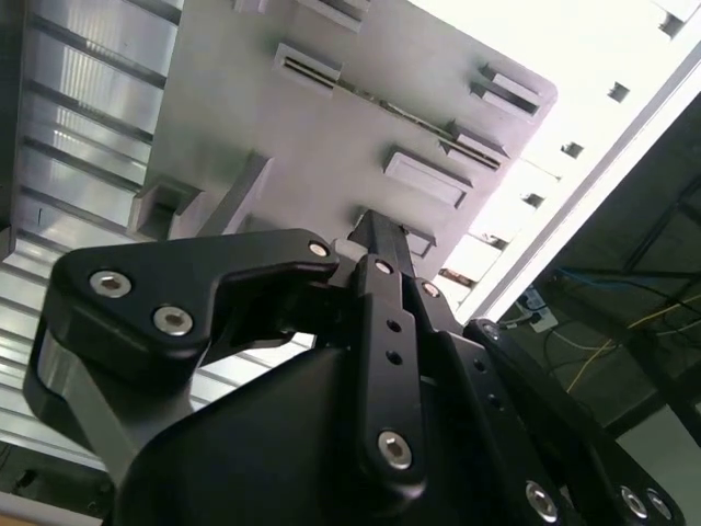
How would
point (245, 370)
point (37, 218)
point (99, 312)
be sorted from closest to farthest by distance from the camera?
point (99, 312)
point (37, 218)
point (245, 370)

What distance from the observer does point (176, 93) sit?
266 millimetres

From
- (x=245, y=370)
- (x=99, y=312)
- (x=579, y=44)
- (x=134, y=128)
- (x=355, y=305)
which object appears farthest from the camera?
(x=245, y=370)

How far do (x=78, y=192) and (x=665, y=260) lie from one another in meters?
1.415

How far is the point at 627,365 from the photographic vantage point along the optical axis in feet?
4.829

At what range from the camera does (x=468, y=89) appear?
10.07 inches

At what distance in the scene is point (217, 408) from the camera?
0.220 feet

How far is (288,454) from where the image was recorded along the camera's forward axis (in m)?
0.065

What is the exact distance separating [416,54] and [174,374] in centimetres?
23.2

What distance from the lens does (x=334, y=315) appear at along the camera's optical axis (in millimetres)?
120

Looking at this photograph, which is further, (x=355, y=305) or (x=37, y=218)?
(x=37, y=218)

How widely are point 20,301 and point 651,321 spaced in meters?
1.573

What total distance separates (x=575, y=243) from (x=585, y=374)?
1.819 feet

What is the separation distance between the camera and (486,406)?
0.274 feet

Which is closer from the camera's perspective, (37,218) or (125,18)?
(125,18)

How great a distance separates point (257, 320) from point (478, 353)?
5.4 cm

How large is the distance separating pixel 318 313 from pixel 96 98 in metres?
0.247

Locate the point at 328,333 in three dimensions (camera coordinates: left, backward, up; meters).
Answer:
(0.006, -0.119, -0.020)

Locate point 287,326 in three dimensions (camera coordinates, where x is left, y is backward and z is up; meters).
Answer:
(0.016, -0.116, -0.018)

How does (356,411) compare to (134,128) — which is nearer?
(356,411)

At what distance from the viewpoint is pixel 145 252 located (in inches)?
3.32

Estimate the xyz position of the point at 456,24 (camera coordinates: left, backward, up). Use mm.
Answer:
(-61, -243, 133)

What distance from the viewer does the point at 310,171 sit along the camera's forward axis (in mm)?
286
